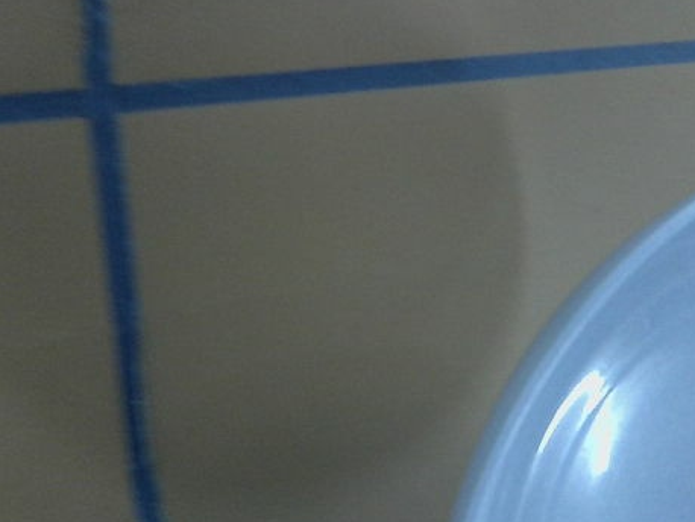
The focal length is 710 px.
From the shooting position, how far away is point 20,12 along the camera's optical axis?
23.4 cm

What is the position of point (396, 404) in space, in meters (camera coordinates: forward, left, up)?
(0.296, -0.021, -0.060)

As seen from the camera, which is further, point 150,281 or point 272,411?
point 272,411

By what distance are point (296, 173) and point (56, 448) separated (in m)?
0.131

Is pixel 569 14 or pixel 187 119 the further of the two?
pixel 569 14

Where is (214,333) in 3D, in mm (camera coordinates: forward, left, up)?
(269, 50, -27)

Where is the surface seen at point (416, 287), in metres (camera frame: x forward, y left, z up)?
(0.291, -0.029, -0.011)

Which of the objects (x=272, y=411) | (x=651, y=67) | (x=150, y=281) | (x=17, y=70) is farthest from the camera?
(x=651, y=67)

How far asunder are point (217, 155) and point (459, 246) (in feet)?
0.344

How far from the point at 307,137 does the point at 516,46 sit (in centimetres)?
9.7

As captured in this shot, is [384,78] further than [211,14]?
Yes

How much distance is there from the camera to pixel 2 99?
23.6 cm

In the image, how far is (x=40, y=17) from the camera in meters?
0.236

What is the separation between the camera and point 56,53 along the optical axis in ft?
0.783

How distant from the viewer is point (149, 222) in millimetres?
256

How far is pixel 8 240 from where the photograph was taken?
0.799 feet

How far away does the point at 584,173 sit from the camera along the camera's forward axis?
307 millimetres

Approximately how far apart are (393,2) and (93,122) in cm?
11.9

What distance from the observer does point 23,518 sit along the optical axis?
25.8cm

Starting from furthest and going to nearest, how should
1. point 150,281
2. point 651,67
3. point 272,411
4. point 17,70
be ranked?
point 651,67 > point 272,411 > point 150,281 > point 17,70

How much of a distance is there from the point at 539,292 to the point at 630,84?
10.1 cm

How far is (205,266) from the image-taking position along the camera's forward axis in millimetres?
264

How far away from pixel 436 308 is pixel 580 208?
0.080 m
